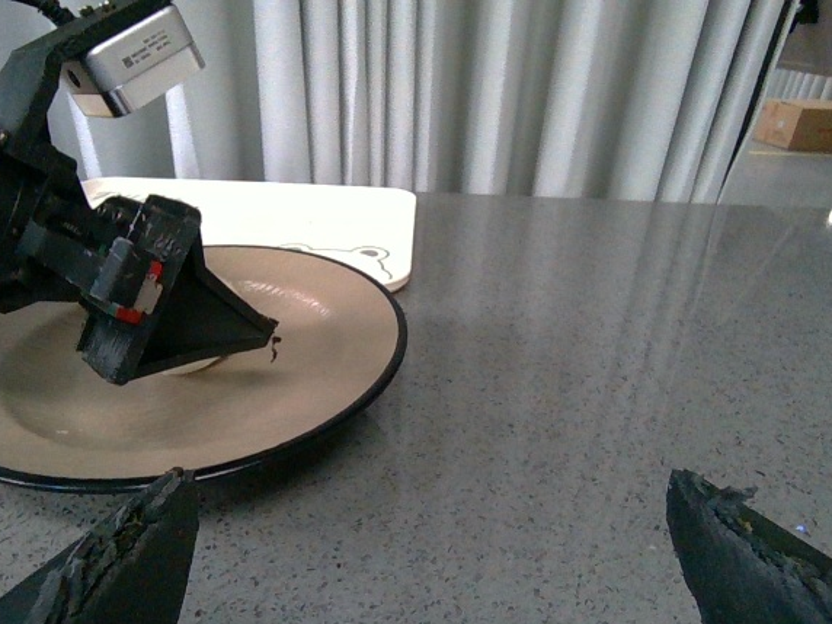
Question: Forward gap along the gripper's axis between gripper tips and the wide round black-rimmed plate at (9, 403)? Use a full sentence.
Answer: The forward distance from the fingertips along the gripper's pointing direction to the wide round black-rimmed plate at (9, 403) is 134 mm.

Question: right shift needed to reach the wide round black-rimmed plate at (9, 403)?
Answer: no

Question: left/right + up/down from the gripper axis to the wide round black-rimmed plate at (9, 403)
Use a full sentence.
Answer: To center the wide round black-rimmed plate at (9, 403) on the tool axis, the gripper moves 170 mm left and 76 mm down.

